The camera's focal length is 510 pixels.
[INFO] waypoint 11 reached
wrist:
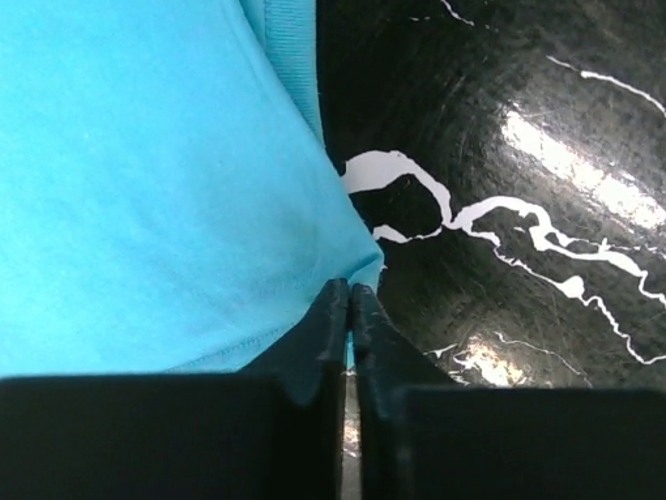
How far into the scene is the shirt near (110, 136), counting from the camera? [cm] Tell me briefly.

The depth is 16.3 cm.

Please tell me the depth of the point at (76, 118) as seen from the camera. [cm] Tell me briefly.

Roughly 16.4 cm from the viewpoint.

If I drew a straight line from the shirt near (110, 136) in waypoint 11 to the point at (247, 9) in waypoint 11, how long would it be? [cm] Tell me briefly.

~6.0 cm

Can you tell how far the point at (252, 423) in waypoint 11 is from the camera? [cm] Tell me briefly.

The camera is 3.3 cm from the point at (252, 423) in waypoint 11.

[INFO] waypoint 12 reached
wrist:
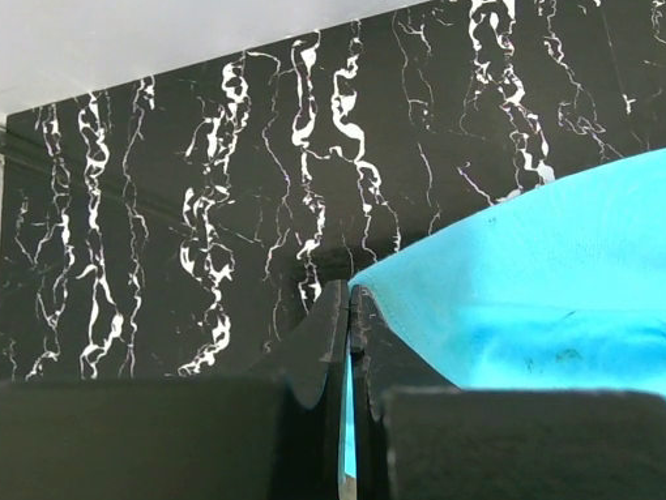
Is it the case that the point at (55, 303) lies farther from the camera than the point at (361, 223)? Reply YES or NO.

YES.

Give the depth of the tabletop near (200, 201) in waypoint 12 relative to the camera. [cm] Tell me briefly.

Its depth is about 46.6 cm.

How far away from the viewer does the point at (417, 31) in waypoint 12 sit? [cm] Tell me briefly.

It's about 42.9 cm away.

